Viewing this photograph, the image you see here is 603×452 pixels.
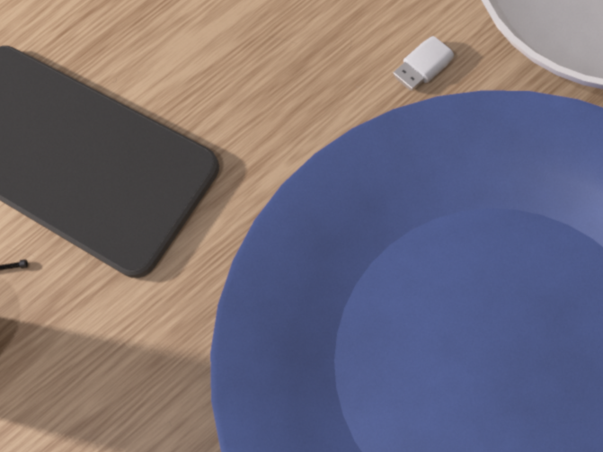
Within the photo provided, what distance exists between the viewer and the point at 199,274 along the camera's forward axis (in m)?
0.443

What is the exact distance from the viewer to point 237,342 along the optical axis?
1.329 feet

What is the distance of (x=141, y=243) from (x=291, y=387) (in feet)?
0.354

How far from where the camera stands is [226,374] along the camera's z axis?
0.399 m

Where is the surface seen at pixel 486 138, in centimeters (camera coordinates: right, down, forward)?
(8.9, -4.2, 42.7)

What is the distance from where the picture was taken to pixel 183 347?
43.0cm

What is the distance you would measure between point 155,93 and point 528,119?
200 millimetres

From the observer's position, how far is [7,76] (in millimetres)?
497

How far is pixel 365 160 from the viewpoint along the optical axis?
430 mm

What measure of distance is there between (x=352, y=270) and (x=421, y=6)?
0.156m

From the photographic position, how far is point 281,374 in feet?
1.328

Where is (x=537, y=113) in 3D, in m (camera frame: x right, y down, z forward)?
(0.113, -0.054, 0.421)

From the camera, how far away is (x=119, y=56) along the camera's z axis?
0.500 meters

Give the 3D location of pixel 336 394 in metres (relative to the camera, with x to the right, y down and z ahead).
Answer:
(0.016, 0.077, 0.405)

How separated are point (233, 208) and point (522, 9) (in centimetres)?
18.1

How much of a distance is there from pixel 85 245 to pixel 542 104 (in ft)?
0.773

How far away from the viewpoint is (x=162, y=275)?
44.6cm

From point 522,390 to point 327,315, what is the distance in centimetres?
9.4
